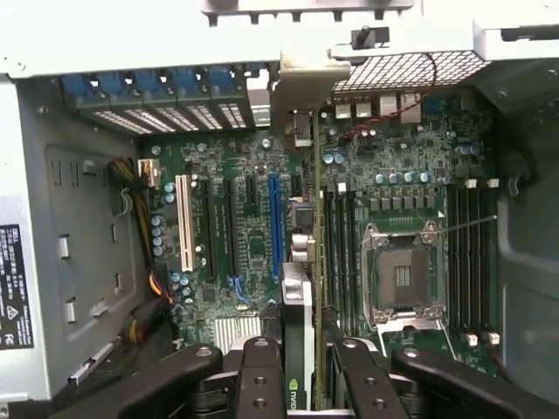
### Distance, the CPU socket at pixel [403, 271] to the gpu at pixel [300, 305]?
About 21.8 cm.

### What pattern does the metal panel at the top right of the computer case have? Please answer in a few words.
A perforated mesh pattern.

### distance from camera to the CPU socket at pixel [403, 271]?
It's about 32.0 cm away.

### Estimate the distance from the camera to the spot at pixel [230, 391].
Somewhere near 9.6 cm.

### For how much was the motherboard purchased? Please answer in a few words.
The photo cannot show that.

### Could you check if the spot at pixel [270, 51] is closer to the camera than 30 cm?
Yes.

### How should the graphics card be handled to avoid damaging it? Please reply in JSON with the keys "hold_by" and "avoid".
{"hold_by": "the edges of the card or its metal bracket", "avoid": "touching the gold contacts or bending the circuit board"}

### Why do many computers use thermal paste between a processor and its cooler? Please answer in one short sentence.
It fills tiny air gaps so that heat passes more readily from the processor to the cooler.

